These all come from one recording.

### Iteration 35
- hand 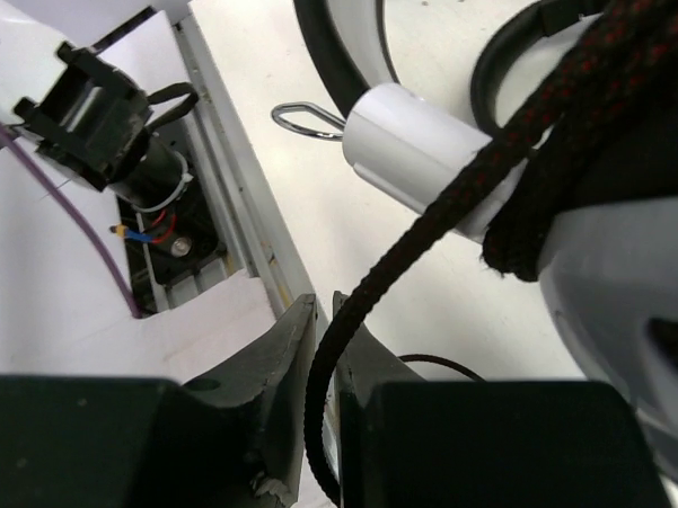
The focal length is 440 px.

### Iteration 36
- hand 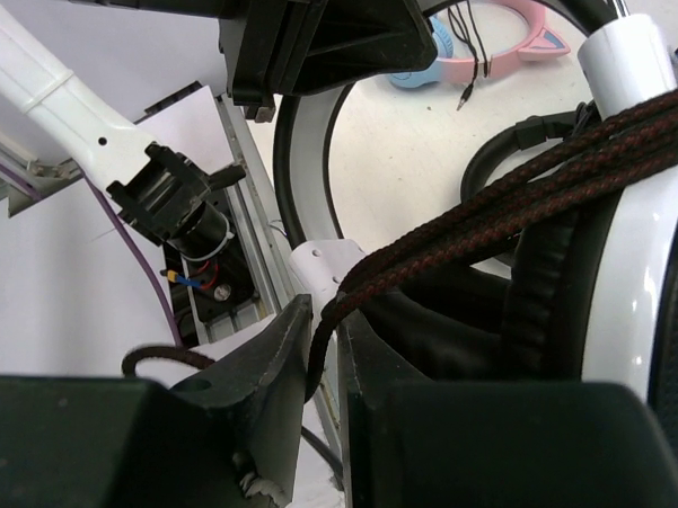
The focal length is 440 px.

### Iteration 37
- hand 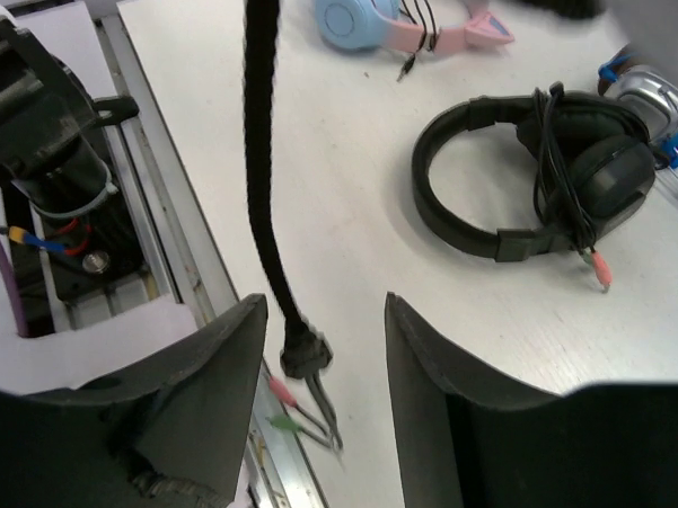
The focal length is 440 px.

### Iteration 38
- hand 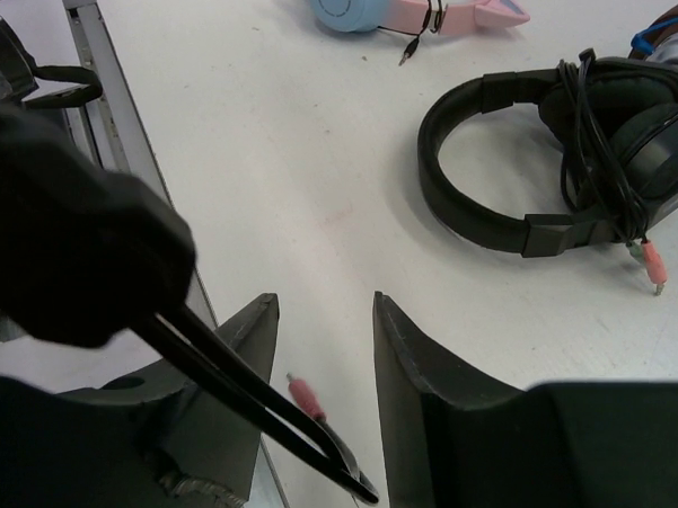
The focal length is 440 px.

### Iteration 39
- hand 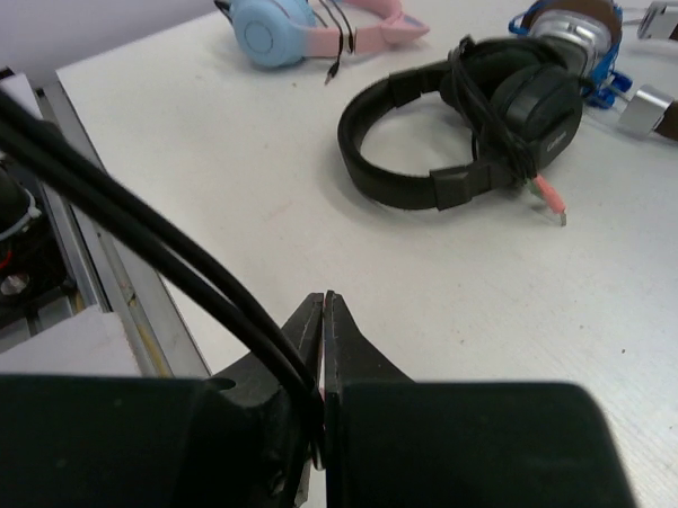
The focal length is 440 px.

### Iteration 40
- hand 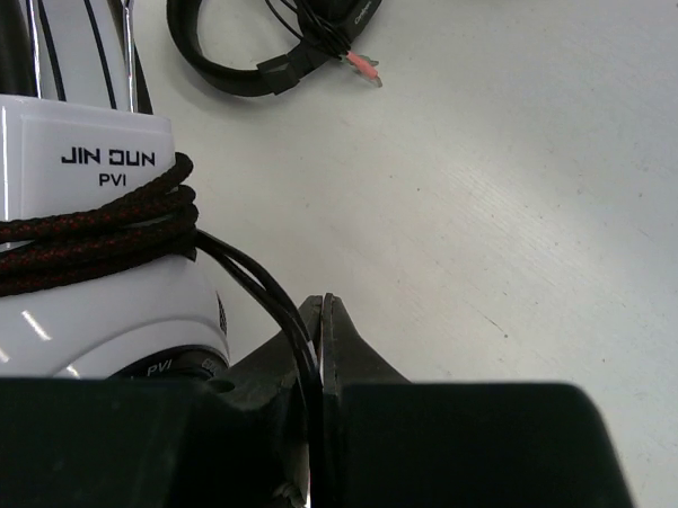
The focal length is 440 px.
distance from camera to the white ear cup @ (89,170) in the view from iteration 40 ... 100 mm
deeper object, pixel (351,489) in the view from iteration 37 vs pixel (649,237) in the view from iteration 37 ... pixel (649,237) in the view from iteration 37
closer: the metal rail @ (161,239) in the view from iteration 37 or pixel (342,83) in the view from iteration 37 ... the metal rail @ (161,239) in the view from iteration 37
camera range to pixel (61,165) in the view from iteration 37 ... 321 mm
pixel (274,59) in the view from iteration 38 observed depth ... 416 mm
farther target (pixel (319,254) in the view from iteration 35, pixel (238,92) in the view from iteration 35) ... pixel (238,92) in the view from iteration 35
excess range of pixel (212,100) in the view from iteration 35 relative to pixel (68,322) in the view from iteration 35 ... 71 mm
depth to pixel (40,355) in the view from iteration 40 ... 91 mm
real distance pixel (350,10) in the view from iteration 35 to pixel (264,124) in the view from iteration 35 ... 343 mm
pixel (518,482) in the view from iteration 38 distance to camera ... 36 mm
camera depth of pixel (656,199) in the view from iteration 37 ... 381 mm
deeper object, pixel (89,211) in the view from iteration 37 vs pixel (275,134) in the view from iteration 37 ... pixel (275,134) in the view from iteration 37
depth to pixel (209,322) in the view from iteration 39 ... 294 mm
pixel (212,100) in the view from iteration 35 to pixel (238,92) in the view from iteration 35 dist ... 47 mm
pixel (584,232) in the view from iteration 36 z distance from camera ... 99 mm
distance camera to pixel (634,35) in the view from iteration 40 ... 376 mm
